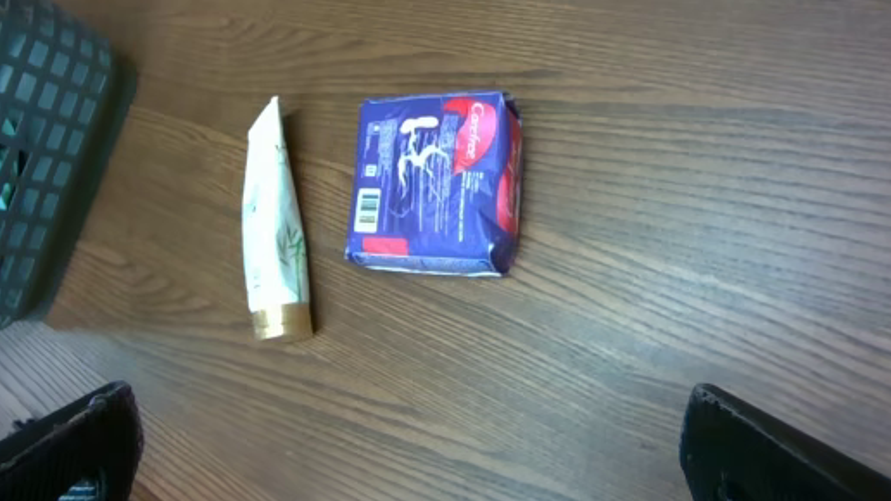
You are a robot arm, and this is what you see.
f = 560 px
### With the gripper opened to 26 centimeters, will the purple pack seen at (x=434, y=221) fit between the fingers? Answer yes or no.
Yes

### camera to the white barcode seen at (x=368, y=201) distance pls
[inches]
Around 17 inches

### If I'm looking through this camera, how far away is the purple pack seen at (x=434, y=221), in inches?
Around 15 inches

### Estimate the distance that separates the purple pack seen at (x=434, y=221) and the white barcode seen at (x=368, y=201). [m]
Around 0.06 meters

